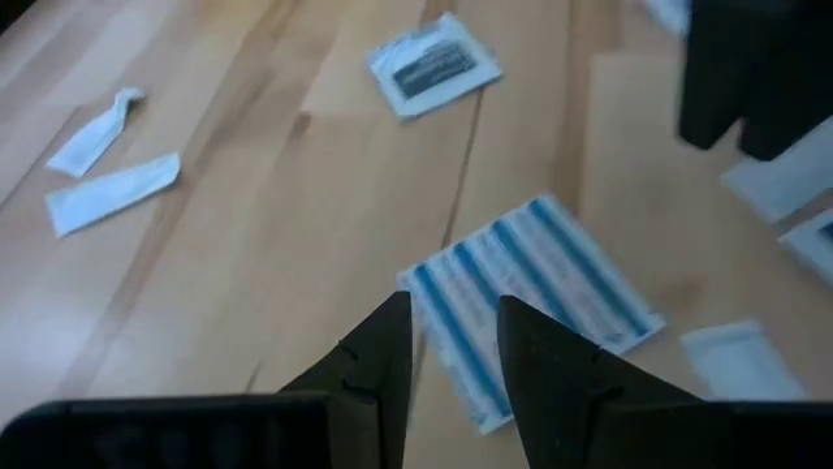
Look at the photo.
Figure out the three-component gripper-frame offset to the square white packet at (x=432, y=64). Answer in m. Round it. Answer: left by 0.00; up by 0.06; forward by 0.12
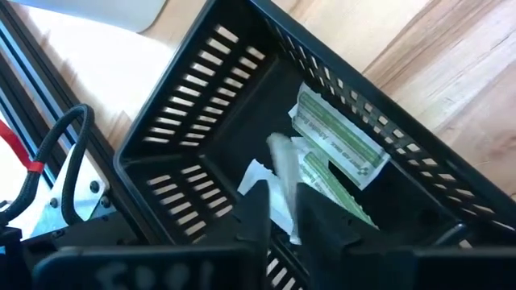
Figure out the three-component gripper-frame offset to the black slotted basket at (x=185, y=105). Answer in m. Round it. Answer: left by 0.05; up by 0.03; forward by 0.04
